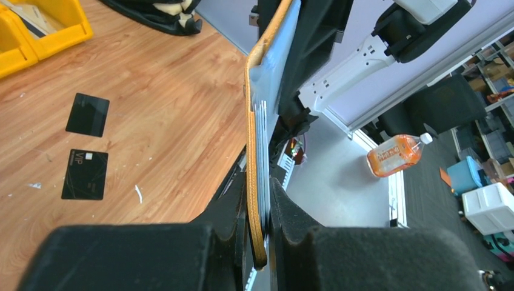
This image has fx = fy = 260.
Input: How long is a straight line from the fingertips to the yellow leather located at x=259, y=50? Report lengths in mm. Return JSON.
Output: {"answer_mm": 70}
